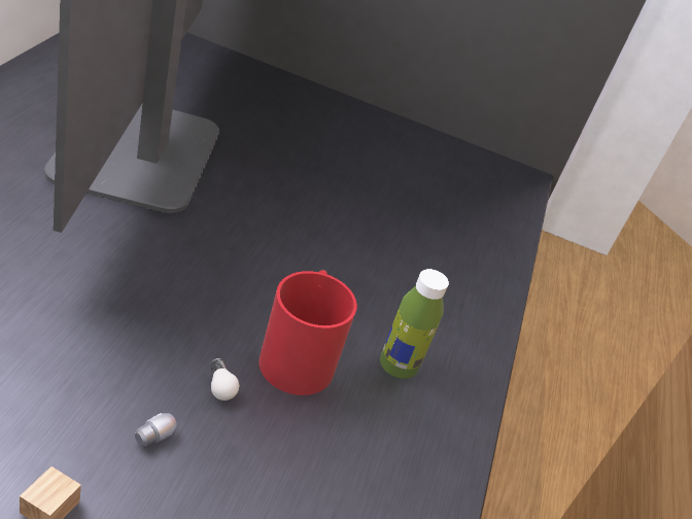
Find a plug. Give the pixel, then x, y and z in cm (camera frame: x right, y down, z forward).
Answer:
(156, 429), at (-16.6, 14.9, 72.2)

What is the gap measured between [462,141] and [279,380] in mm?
633

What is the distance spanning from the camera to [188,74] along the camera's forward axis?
124.4 centimetres

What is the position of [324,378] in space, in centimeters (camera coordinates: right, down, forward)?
(-2.1, 11.8, 81.2)

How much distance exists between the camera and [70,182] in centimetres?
77.0

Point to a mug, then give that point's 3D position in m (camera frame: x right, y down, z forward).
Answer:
[302,344], at (-0.041, 0.080, 0.770)

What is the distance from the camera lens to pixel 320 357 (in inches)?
30.85

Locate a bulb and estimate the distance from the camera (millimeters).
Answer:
[222,381], 771 millimeters

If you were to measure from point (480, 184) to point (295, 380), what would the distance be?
532 millimetres

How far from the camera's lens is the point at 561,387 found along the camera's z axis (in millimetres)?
2328

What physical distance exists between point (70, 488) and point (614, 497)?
1.099 m

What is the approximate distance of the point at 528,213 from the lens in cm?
118.1

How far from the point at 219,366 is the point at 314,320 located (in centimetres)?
11.3

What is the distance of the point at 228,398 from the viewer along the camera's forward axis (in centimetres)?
77.5

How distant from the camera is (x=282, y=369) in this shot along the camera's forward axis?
796 millimetres

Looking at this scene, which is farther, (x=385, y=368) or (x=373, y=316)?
(x=373, y=316)

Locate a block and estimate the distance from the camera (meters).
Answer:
[49, 496], 0.645 meters

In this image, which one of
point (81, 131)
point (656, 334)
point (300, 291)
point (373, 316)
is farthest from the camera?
point (656, 334)

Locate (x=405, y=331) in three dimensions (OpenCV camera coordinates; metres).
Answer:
(0.060, 0.073, 0.827)

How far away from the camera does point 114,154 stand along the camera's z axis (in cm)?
102.7

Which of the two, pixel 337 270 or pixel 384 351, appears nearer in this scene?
pixel 384 351
